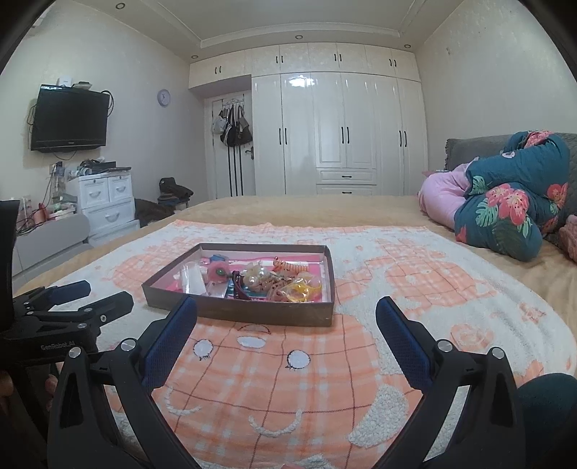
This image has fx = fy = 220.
(1) Please give distance of the shallow brown box at pixel (237,312) from point (265,89). Report lengths in mm.
Solution: 3025 mm or so.
(2) How far from the camera would you say point (296,286) is in mm?
Solution: Roughly 331 mm.
(3) how far away is the shallow brown box at pixel (237,312) from the camera in this shot
Report lengths in mm.
Solution: 282 mm or so.
